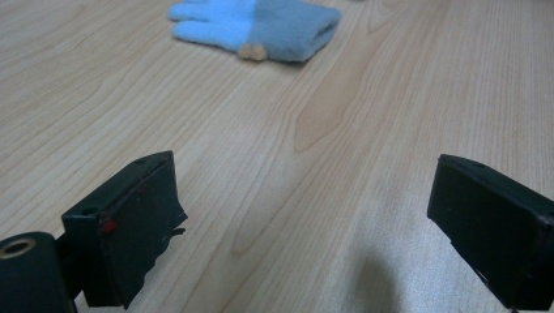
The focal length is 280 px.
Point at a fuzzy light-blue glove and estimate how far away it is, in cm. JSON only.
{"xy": [276, 29], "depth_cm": 18.7}
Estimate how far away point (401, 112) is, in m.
0.163
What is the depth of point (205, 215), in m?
0.123
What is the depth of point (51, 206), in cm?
12.5
